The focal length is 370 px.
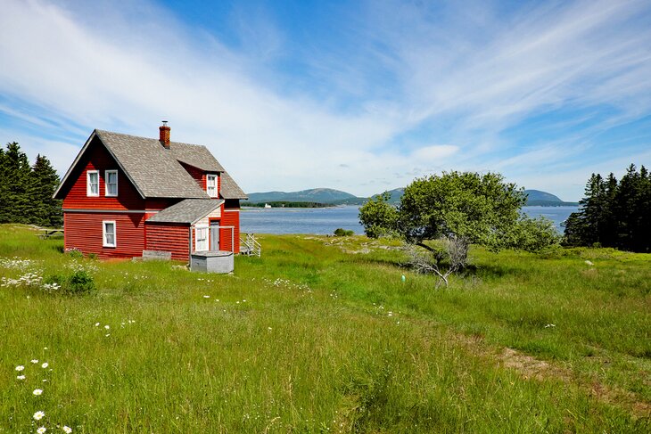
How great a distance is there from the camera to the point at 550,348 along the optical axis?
8875mm

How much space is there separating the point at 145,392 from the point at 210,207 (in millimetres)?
22144

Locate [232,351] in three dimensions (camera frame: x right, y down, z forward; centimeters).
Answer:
(-152, 220, 598)

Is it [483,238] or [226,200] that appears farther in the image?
[226,200]

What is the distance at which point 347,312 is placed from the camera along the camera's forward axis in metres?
11.5

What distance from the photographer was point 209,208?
1006 inches

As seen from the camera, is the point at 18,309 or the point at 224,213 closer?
the point at 18,309

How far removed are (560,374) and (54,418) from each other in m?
8.16

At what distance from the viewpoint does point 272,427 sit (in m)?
3.75

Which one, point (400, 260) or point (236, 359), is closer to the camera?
point (236, 359)

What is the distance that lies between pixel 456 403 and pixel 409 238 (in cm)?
2387

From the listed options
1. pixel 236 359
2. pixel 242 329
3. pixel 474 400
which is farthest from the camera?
pixel 242 329

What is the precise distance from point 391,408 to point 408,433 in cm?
42

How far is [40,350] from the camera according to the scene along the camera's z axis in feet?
19.2

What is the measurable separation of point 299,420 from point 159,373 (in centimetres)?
229

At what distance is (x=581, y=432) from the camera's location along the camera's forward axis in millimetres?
4250

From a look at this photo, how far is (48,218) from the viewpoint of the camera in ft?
220

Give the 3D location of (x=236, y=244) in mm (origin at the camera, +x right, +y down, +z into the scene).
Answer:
(-7921, 2468, 32719)

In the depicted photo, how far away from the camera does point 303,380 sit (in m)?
4.88

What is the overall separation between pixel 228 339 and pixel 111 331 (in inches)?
91.8

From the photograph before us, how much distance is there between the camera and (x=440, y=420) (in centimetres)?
417

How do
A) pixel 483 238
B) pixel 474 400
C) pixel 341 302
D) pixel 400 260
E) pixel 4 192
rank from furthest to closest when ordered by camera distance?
pixel 4 192
pixel 400 260
pixel 483 238
pixel 341 302
pixel 474 400

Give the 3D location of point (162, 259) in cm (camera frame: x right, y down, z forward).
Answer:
(-1127, 297, 2539)
